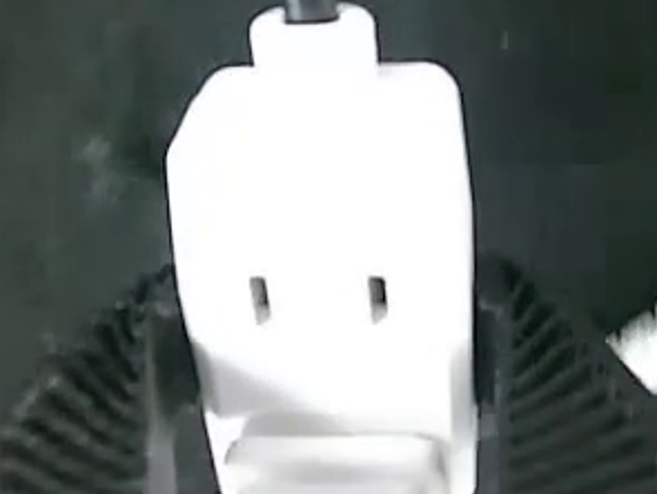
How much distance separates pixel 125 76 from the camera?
0.161m

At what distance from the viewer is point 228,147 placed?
10.8 cm

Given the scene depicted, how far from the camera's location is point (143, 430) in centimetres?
10.1

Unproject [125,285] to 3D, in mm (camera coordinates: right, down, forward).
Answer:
(-35, 7, 177)

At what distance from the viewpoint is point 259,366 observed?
11.7cm

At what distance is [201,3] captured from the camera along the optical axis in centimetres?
15.5

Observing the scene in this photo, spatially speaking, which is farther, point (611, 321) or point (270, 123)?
point (611, 321)

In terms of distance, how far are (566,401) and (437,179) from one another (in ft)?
0.086

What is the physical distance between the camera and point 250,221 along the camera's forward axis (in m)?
0.110

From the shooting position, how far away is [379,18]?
154mm

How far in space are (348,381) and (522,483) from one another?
0.089 ft

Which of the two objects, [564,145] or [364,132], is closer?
[364,132]

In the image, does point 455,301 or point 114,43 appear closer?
point 455,301

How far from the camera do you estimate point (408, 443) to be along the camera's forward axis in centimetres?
11.6

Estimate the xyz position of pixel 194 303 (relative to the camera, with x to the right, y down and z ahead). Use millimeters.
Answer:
(-15, 6, 115)

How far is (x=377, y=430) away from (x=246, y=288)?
2.2 cm

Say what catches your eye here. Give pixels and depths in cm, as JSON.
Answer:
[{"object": "white socket block", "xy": [319, 165], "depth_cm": 10.6}]
